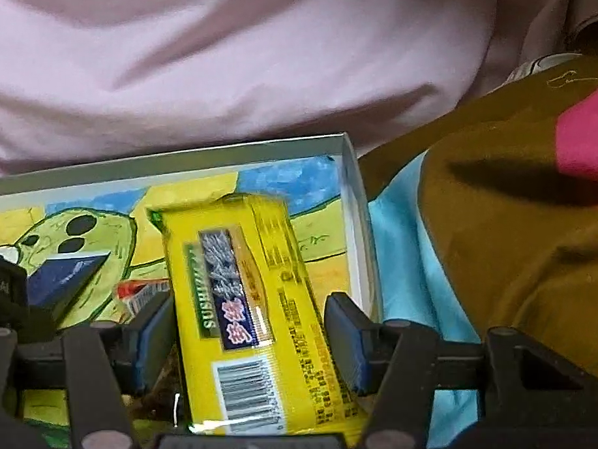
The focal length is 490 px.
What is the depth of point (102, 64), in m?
0.349
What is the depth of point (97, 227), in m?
0.316
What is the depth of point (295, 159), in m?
0.315
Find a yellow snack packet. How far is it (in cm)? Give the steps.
Pixel: (254, 350)
Edge pixels: (179, 340), (318, 313)
Apparent size = sqrt((318 - 179)**2 + (340 - 313)**2) = 142 px
Real size ~ 4.0 cm
Depth = focal length * real size / apparent size = 490 * 4.0 / 142 = 13.8 cm
